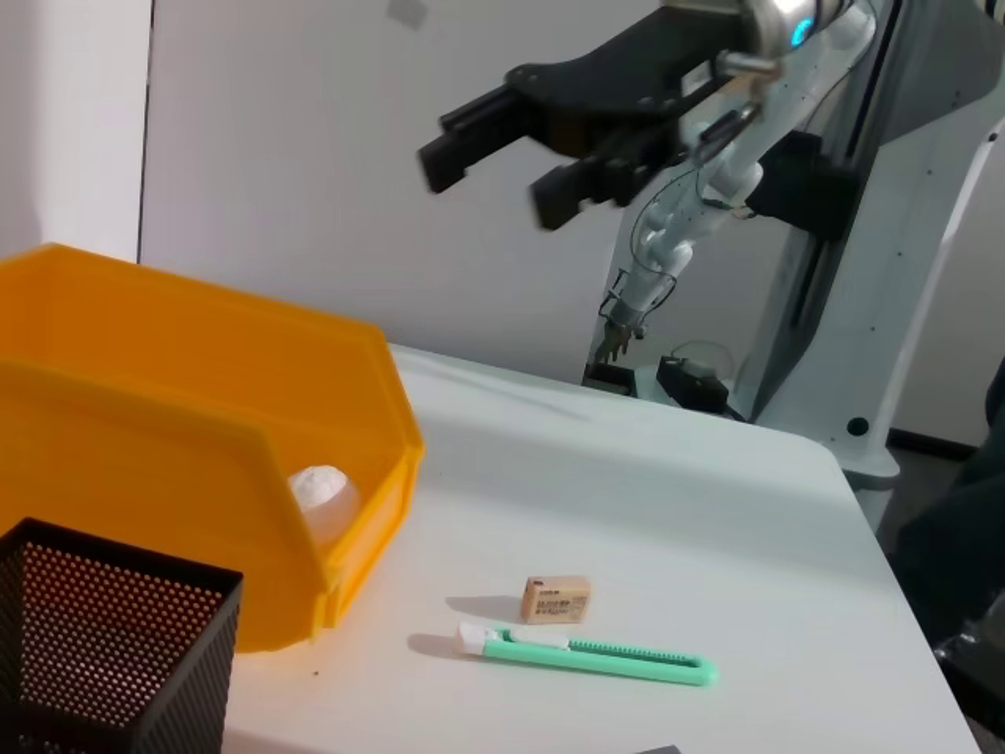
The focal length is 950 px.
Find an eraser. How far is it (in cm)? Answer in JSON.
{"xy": [558, 599], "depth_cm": 47.7}
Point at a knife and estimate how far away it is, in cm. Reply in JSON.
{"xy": [591, 657], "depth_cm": 44.9}
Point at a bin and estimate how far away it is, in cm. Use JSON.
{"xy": [189, 363], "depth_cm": 50.5}
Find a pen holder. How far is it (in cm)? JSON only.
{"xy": [112, 644], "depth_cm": 30.6}
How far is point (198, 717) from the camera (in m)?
0.279
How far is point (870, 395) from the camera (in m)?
2.032
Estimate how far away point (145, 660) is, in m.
0.306
